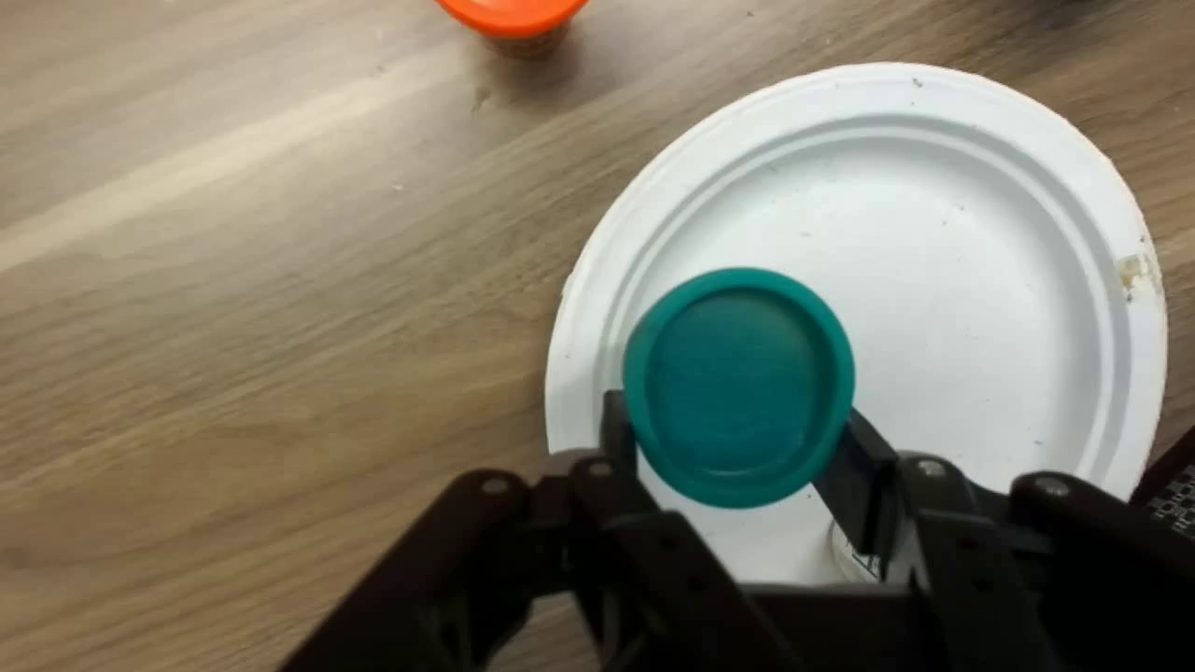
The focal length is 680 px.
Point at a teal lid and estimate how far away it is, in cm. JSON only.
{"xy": [736, 365], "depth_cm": 15.4}
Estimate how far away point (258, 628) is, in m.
0.248
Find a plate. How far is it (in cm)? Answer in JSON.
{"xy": [885, 180], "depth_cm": 23.8}
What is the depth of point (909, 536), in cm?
10.4
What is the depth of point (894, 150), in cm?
23.1
